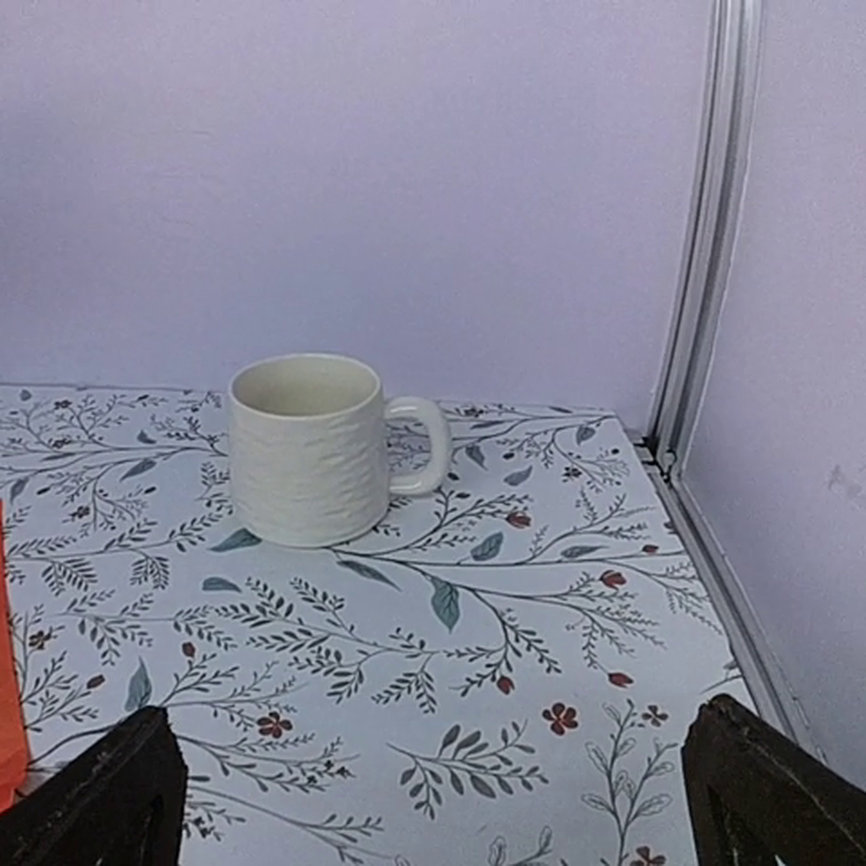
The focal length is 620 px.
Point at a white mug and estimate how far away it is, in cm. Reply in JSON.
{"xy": [313, 448], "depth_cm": 31.8}
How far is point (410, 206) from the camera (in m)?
0.449
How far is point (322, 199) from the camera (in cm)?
44.7
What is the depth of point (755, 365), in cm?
39.7
